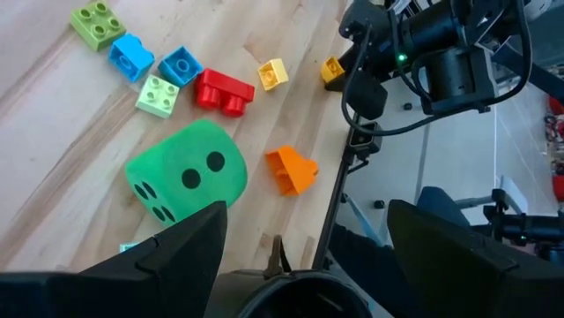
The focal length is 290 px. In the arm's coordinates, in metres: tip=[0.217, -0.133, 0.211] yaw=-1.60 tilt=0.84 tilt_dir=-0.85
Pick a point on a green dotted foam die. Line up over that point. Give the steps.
Green dotted foam die: at (187, 175)
Going straight down, the gripper lands at: (166, 212)
Gap right in the picture ≈ 0.005 m
Gap up in the picture ≈ 0.030 m
Picture right, in the arm's axes = (cos(yaw), sin(yaw)) = (cos(-1.60), sin(-1.60)) = (-0.029, -1.000)
Picture up, in the arm's axes = (-sin(yaw), cos(yaw)) = (1.000, -0.029)
Move = gap right * picture right + gap up * picture up = 0.005 * (-0.029, -1.000) + 0.030 * (1.000, -0.029) = (0.030, -0.006) m
Target = tip + move = (0.217, -0.133) + (0.030, -0.006) = (0.247, -0.139) m
Distance to move = sqrt(0.030^2 + (-0.006)^2) = 0.031 m
Lined up before moving (within 0.02 m)? 0.031 >= 0.02, so no
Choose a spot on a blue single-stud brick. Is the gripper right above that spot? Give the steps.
Blue single-stud brick: at (132, 58)
Going straight down, the gripper lands at: (166, 212)
Gap right in the picture ≈ -0.035 m
Gap up in the picture ≈ 0.140 m
Picture right, in the arm's axes = (cos(yaw), sin(yaw)) = (cos(-1.60), sin(-1.60)) = (-0.029, -1.000)
Picture up, in the arm's axes = (-sin(yaw), cos(yaw)) = (1.000, -0.029)
Move = gap right * picture right + gap up * picture up = -0.035 * (-0.029, -1.000) + 0.140 * (1.000, -0.029) = (0.141, 0.031) m
Target = tip + move = (0.217, -0.133) + (0.141, 0.031) = (0.358, -0.102) m
Distance to move = sqrt(0.141^2 + 0.031^2) = 0.144 m
Lined up (within 0.02 m)? 0.144 >= 0.02, so no
